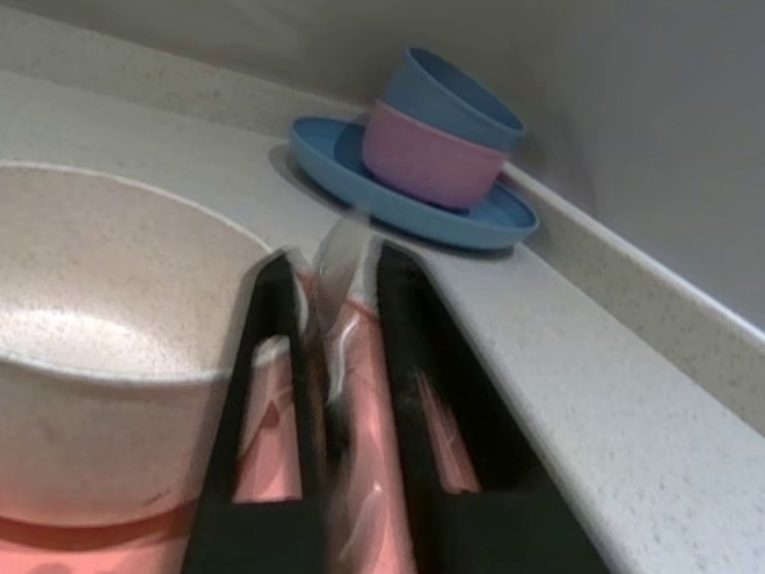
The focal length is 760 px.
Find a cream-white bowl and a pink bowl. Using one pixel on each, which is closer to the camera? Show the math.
Cream-white bowl: at (51, 276), depth ≈ 23.5 cm
Pink bowl: at (427, 162), depth ≈ 58.1 cm
Depths: 23.5 < 58.1
Closer: cream-white bowl
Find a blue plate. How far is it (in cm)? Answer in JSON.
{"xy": [350, 183], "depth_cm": 52.6}
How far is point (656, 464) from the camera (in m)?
0.347
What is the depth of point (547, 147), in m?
0.655
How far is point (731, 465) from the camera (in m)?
0.373
